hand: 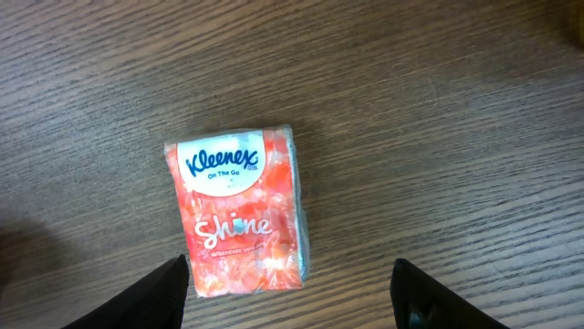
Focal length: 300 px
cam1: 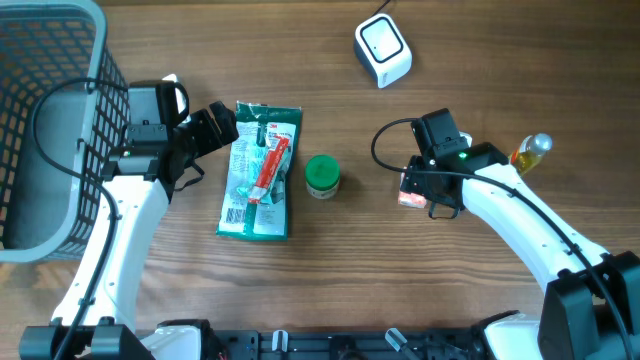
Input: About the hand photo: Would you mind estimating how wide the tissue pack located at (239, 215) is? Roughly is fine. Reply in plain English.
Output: A gripper closing on the tissue pack located at (239, 215) needs an opening of about 5 cm.
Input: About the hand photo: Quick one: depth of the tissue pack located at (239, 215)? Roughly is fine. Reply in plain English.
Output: The tissue pack located at (239, 215) sits 13 cm from the camera.
